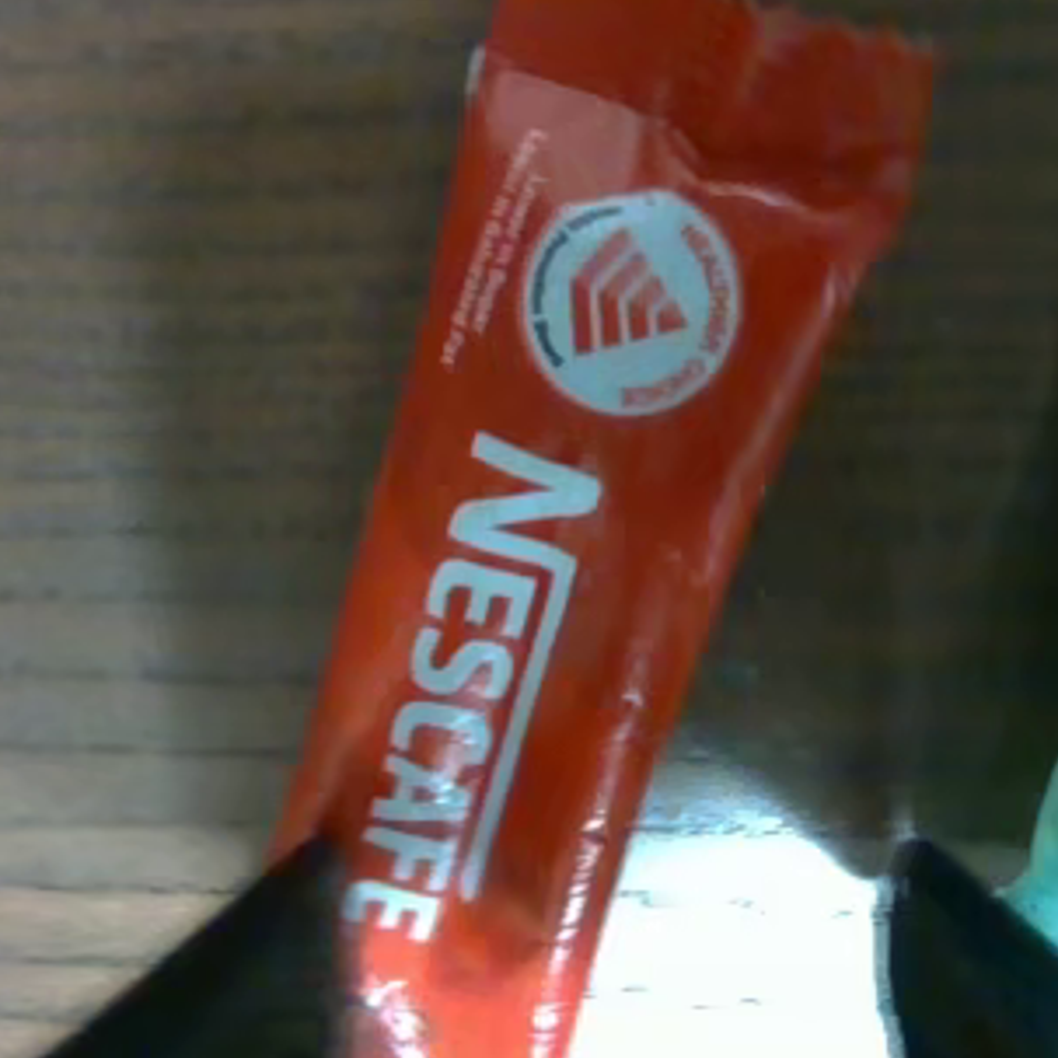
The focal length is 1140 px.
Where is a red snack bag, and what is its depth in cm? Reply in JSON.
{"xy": [693, 120], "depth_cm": 8.2}
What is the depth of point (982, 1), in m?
0.08
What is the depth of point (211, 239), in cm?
8.7
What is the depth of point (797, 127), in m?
0.08
